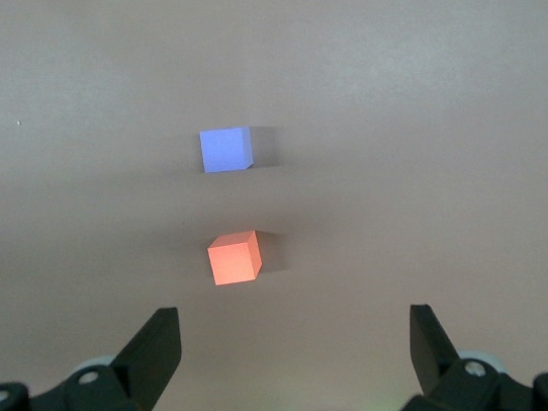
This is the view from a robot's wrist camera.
> To approach the orange block @ (234, 253) from its side facing away from the gripper, should you come in from the right or left, in the camera's view?
Left
> If I slice the image with a vertical cut through the gripper, which piece, left or right, would not contain the orange block @ (234, 253)?
Right
